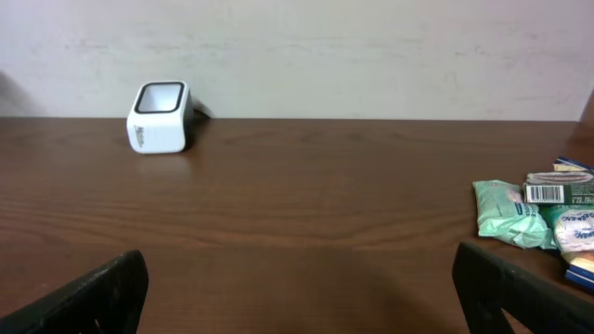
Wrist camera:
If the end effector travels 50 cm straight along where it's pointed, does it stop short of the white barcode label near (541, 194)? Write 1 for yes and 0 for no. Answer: 0
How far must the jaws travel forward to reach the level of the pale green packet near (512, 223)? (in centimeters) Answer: 19.0 cm
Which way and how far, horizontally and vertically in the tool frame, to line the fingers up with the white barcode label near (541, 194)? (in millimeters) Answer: 269 mm to the right and 92 mm down
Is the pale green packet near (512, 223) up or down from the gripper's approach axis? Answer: down
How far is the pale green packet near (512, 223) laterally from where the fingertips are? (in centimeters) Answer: 22.8 cm to the right
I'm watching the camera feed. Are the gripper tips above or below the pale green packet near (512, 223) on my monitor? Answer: below
